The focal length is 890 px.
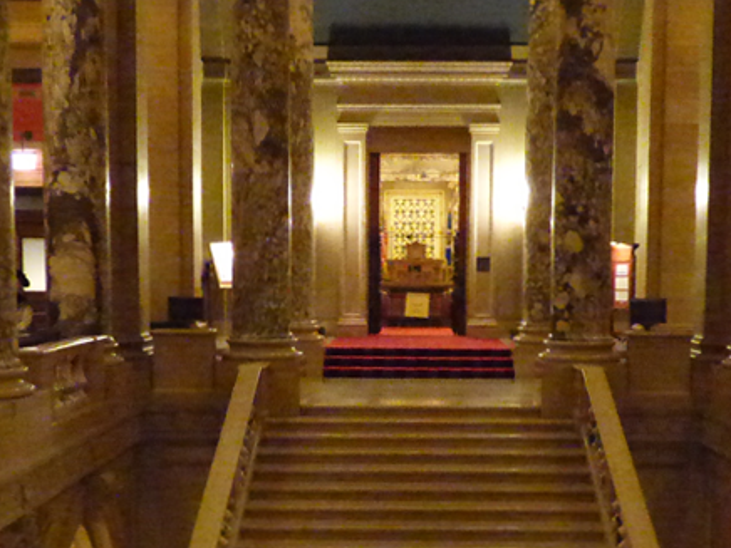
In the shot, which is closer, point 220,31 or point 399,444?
point 399,444

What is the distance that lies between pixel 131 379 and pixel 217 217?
944 centimetres

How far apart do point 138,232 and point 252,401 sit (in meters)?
2.40

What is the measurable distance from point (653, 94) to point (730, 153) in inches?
166

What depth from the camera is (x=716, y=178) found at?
27.2ft

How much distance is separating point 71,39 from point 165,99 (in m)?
4.28

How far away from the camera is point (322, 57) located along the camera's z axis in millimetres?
16790

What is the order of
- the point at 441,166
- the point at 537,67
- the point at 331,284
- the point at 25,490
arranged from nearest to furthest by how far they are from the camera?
the point at 25,490 → the point at 537,67 → the point at 331,284 → the point at 441,166

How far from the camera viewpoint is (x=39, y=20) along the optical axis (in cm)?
1479

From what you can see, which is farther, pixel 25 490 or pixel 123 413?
pixel 123 413

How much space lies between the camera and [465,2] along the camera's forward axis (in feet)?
55.4

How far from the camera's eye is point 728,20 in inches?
324

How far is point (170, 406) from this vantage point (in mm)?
8512

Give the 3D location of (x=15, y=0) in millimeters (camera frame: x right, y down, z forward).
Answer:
(-5634, -4420, 14660)

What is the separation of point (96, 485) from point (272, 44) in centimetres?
452

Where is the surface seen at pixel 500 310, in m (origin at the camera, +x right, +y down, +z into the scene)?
(2.58, 0.70, 16.85)

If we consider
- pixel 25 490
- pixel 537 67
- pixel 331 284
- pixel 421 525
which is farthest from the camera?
pixel 331 284

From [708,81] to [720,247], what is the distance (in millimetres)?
1589

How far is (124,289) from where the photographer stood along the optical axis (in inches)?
356

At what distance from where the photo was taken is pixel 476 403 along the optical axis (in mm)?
8899

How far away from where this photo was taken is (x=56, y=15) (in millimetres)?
8435

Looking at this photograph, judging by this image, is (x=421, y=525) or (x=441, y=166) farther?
(x=441, y=166)

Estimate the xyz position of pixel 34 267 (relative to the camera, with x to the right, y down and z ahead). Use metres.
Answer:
(-6.13, -0.13, 16.85)
